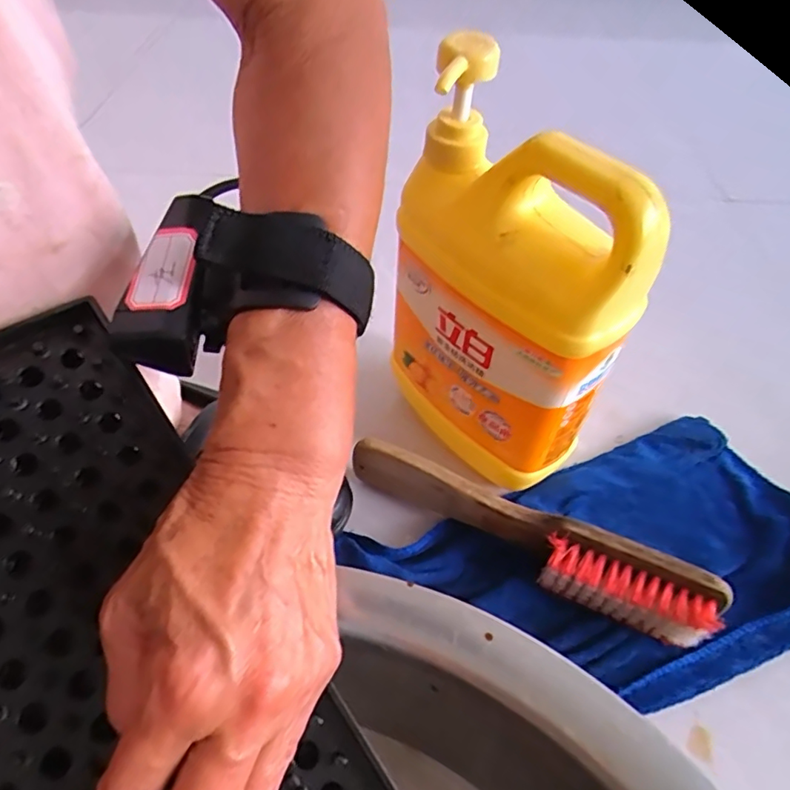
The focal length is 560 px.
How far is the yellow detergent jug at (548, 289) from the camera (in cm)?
33.3
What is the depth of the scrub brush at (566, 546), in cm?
34.1
